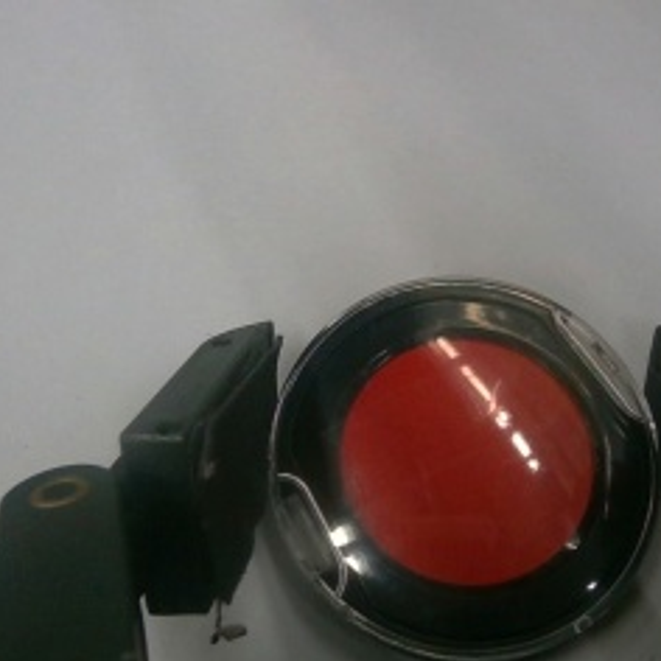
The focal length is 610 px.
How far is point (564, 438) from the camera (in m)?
0.088
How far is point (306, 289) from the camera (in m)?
0.120
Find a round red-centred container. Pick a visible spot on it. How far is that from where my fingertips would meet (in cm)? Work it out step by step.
Where the fingertips would meet: at (447, 371), depth ≈ 11.2 cm
Round red-centred container: at (463, 488), depth ≈ 9.3 cm
Ahead = object depth - fingertip depth = 9.3 - 11.2 = -1.9 cm
Right of the fingertips ≈ 0.1 cm
Down from the fingertips ≈ 1.7 cm
Distance = √(ahead² + right² + down²) = √((-1.9)² + 0.1² + 1.7²) = 2.6 cm
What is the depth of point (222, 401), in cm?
7.3
